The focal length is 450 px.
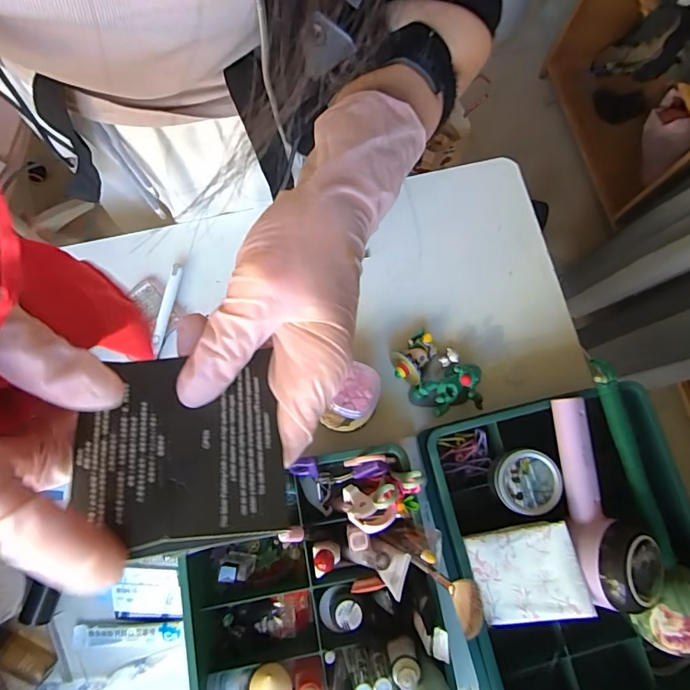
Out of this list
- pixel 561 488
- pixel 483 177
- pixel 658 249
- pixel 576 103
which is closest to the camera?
pixel 561 488

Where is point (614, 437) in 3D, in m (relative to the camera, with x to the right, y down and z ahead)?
(0.265, 0.091, 0.447)

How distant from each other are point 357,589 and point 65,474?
0.35 meters

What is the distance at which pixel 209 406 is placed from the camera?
191mm

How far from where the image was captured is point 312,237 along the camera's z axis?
0.18 meters

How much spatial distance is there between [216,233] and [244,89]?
10.03 inches

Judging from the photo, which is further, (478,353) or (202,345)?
(478,353)

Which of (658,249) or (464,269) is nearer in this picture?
(464,269)

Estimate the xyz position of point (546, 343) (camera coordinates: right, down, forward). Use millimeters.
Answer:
(250, -2, 563)

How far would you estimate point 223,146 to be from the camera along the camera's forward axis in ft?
1.41

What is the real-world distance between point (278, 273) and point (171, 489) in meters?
0.09

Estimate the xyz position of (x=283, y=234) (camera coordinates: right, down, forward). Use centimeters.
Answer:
(-2.4, -4.4, 17.9)

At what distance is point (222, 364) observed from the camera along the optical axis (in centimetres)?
18.3

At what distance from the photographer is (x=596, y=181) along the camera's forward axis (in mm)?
1342

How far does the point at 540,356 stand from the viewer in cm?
56.0

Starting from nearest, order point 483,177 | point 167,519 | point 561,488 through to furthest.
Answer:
point 167,519 < point 561,488 < point 483,177

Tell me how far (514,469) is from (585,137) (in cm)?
132.2

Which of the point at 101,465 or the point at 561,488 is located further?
the point at 561,488

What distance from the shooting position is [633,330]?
1062 millimetres

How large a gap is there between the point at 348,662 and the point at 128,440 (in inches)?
15.48

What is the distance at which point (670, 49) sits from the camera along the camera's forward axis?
95.9 centimetres

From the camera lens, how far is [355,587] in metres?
0.44
